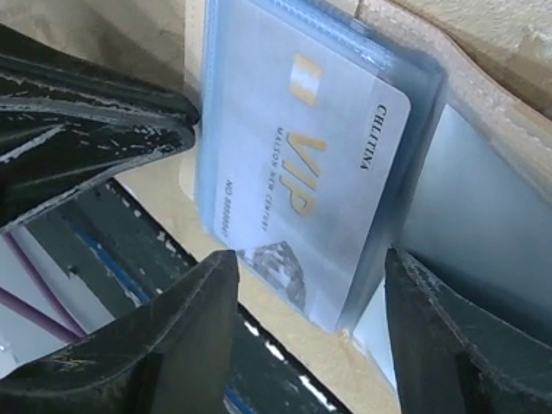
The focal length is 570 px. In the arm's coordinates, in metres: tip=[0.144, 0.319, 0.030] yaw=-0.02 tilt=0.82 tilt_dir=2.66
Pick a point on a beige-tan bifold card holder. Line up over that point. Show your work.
Beige-tan bifold card holder: at (542, 230)
Going straight down, the gripper lands at: (327, 250)
Gap right in the image ~ 0.050 m
Gap up in the image ~ 0.025 m
Image right, in the arm's axes = (cos(yaw), sin(yaw)) = (cos(-0.02), sin(-0.02)) = (1.000, -0.020)
Image up, in the arm's axes = (-sin(yaw), cos(yaw)) = (0.020, 1.000)
Move = gap right * image right + gap up * image up = 0.050 * (1.000, -0.020) + 0.025 * (0.020, 1.000) = (0.051, 0.024) m
Goal = tip + move = (0.144, 0.319) + (0.051, 0.024) = (0.195, 0.343) m
Distance to move = sqrt(0.051**2 + 0.024**2) = 0.056 m
Already lined up (within 0.02 m)? 0.056 >= 0.02, so no
